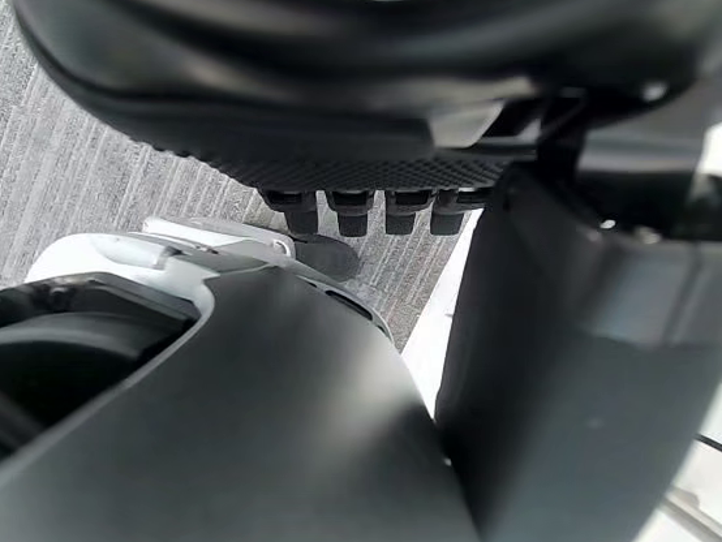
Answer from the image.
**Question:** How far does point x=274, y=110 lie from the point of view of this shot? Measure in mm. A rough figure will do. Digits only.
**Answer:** 55

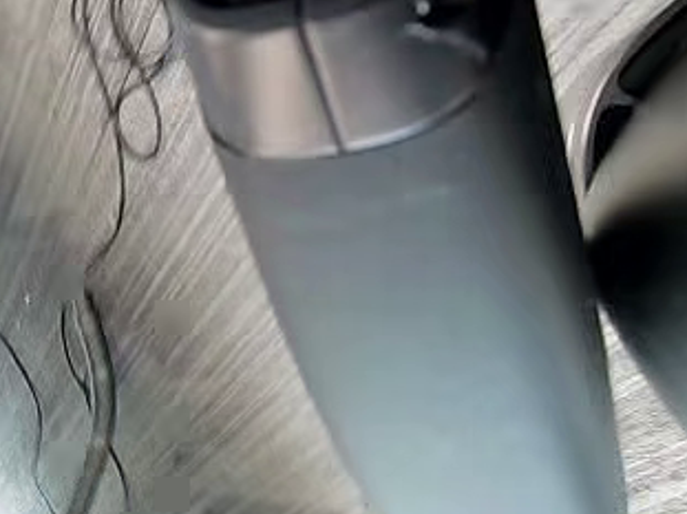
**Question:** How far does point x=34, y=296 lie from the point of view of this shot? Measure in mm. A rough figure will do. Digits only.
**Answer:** 1031

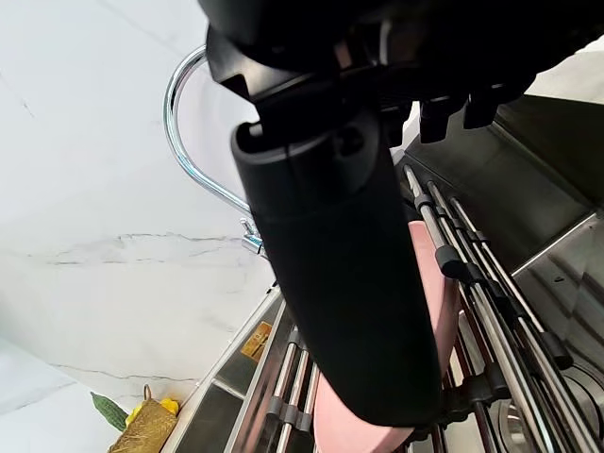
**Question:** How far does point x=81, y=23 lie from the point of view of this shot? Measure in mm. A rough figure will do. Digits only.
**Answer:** 395

